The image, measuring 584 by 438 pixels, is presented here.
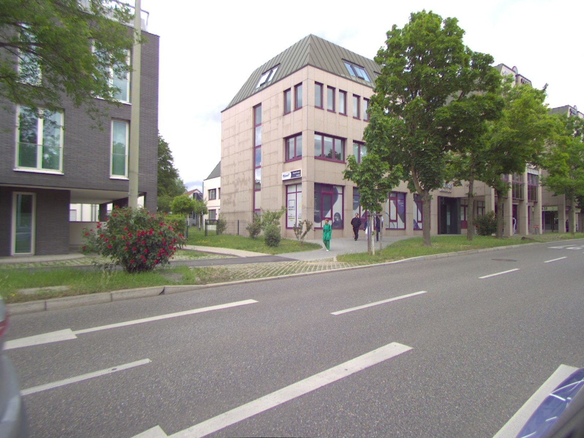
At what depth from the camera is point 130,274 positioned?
7.47m

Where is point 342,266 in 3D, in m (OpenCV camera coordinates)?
(1.53, 1.38, 11.10)

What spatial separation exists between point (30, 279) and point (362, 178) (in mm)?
11617

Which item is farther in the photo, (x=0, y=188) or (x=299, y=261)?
(x=0, y=188)

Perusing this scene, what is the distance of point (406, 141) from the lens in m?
18.5

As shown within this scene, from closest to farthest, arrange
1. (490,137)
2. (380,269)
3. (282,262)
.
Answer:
(380,269)
(282,262)
(490,137)

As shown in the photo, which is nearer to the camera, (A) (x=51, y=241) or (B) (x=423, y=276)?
(B) (x=423, y=276)

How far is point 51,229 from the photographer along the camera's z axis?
51.5 ft

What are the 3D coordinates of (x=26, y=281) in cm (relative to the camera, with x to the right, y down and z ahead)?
(-516, 116, 674)

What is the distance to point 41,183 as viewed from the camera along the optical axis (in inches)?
563

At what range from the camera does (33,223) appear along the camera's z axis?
610 inches

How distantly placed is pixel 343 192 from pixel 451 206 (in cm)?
1478

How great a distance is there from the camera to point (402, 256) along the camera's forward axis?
13.9 meters

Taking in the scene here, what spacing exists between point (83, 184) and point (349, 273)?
12208 mm

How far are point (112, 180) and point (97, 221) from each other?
29.3ft

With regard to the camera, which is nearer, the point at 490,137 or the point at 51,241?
the point at 51,241

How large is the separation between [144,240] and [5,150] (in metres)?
9.80

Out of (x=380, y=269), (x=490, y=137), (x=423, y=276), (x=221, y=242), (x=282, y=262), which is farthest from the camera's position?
(x=490, y=137)

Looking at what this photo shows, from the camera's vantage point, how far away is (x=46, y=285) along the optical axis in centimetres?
680

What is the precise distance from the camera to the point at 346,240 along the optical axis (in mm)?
22253

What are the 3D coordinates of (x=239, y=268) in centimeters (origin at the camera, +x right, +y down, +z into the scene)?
(-159, 144, 1089)

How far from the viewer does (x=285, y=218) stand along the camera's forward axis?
84.2ft

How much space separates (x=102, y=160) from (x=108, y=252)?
30.9 feet
